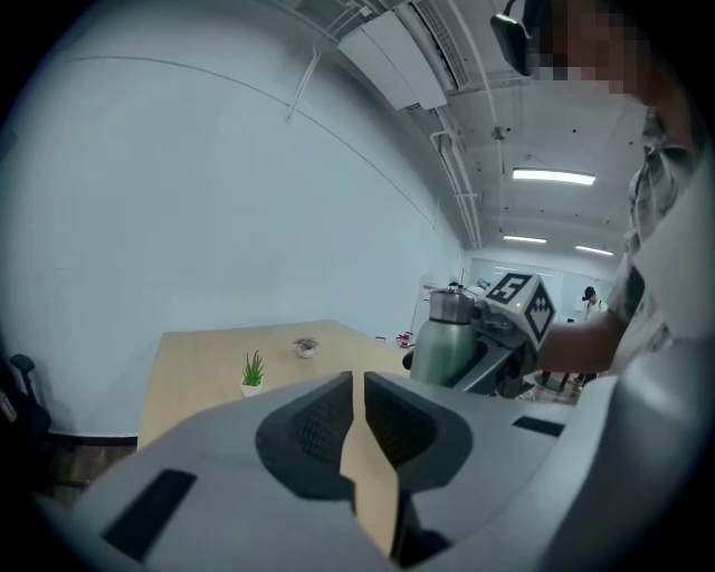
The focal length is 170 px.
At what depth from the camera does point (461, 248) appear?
4824mm

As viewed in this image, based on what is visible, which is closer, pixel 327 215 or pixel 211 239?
pixel 211 239

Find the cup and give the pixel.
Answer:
[445, 341]

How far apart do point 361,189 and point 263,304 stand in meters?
1.212

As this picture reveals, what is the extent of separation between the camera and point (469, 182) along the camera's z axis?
2125mm

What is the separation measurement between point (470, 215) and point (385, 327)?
326.1 cm

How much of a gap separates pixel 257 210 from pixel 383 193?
4.161 feet

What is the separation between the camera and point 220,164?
0.604 m

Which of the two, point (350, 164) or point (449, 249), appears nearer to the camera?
point (350, 164)

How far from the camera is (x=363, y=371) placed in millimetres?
624

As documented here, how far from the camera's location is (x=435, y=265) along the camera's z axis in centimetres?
308.6

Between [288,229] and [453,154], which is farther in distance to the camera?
[453,154]

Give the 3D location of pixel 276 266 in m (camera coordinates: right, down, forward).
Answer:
(-0.472, -0.120, 0.952)

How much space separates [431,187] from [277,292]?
2944mm

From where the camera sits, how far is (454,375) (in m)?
0.155

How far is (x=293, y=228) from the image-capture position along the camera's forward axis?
990mm

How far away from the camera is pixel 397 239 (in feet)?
6.268

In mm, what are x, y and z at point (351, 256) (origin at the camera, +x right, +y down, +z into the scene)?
(-37, -253, 1403)
